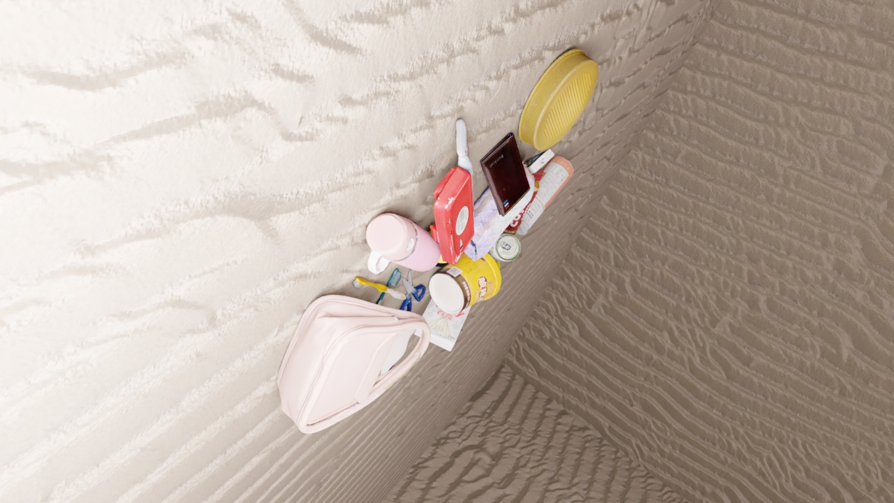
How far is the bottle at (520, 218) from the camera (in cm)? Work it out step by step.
Edge pixels: (540, 172), (510, 234)
Actual span parallel to the image plane ~ 15.4 cm
Span in pixels = sqrt((540 - 510)**2 + (234 - 172)**2) = 69 px
Focal length ~ 640 px
Depth = focal length * actual span / span in pixels = 640 * 15.4 / 69 = 142.8 cm
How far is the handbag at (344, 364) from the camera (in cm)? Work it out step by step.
Edge pixels: (284, 354), (423, 354)
Actual span parallel to the image plane ~ 20.2 cm
Span in pixels = 423 - 284 = 139 px
Depth = focal length * actual span / span in pixels = 640 * 20.2 / 139 = 93.0 cm
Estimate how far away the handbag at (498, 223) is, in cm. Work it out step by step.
Edge pixels: (529, 169), (464, 252)
Actual span parallel to the image plane ~ 21.0 cm
Span in pixels = sqrt((529 - 464)**2 + (252 - 169)**2) = 105 px
Depth = focal length * actual span / span in pixels = 640 * 21.0 / 105 = 128.0 cm
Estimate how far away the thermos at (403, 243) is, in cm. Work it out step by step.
Edge pixels: (367, 243), (437, 243)
Actual span parallel to the image plane ~ 10.4 cm
Span in pixels = 437 - 367 = 70 px
Depth = focal length * actual span / span in pixels = 640 * 10.4 / 70 = 95.1 cm
